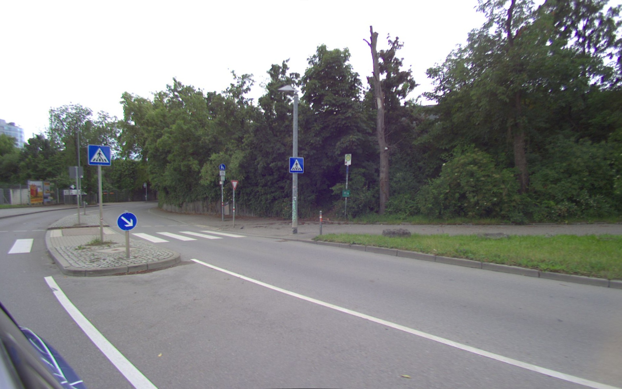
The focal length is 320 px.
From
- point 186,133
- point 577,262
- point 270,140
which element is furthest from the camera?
point 186,133

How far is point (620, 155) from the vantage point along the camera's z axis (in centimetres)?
1323

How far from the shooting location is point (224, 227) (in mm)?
18827

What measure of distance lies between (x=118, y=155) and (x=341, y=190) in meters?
41.4

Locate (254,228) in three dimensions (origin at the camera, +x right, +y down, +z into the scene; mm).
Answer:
(-2783, 1798, 17291)

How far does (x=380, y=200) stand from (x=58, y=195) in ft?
163

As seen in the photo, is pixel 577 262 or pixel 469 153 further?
pixel 469 153

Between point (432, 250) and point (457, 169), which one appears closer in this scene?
point (432, 250)

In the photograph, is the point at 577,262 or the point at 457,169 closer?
the point at 577,262

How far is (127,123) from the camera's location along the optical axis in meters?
37.9

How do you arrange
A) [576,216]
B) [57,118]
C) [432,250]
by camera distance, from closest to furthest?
[432,250], [576,216], [57,118]

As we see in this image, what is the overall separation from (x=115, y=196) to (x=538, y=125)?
213ft

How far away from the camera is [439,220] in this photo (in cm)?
1448

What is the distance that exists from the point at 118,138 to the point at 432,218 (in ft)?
135

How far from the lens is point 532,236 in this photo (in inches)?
356

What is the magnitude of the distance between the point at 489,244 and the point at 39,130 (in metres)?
55.0

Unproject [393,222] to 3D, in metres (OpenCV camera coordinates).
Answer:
(4.08, 1.33, 15.18)

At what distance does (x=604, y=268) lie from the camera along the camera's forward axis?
5894 millimetres

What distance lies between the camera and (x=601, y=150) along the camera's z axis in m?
13.6

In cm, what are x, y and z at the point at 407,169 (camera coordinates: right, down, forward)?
(624, -144, 1986)

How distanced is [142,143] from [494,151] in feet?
117

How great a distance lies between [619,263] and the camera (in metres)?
5.97

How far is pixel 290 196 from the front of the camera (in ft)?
67.7
